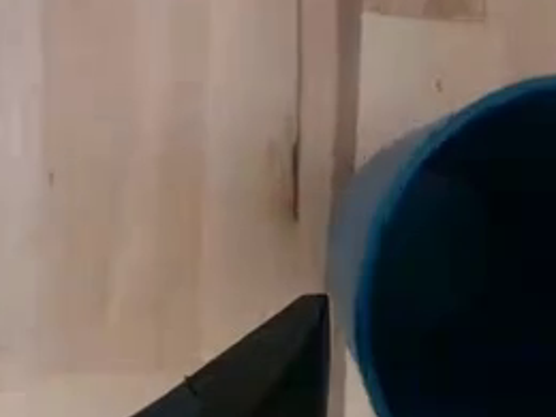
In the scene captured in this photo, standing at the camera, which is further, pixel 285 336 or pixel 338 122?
pixel 338 122

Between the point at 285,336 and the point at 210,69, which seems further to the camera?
the point at 210,69

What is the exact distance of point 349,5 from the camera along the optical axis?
206mm

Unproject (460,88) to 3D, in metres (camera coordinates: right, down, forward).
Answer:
(0.057, -0.037, 0.211)

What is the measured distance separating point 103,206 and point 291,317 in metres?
0.121

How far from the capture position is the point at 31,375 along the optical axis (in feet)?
0.671

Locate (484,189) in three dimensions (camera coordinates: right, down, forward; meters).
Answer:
(0.062, -0.006, 0.201)

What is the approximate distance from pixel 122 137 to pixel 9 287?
0.051m

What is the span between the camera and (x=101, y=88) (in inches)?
7.95

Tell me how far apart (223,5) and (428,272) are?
3.88 inches

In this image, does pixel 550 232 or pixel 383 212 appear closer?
pixel 383 212

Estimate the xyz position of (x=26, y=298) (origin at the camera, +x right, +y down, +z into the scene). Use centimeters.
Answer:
(-6.8, 2.5, 20.3)

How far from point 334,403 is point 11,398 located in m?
0.091

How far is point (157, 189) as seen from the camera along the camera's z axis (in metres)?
0.205

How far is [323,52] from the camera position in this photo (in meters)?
0.206

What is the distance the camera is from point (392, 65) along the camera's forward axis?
0.208 meters

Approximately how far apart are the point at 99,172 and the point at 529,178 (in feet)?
0.388

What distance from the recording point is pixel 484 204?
20.3 centimetres

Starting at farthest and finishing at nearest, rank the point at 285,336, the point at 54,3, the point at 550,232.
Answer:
the point at 54,3 → the point at 550,232 → the point at 285,336

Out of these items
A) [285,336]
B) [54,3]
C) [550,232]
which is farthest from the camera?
[54,3]

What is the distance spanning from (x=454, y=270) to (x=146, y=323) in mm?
91

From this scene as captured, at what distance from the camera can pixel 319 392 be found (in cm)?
9.4

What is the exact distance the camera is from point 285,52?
8.09 inches
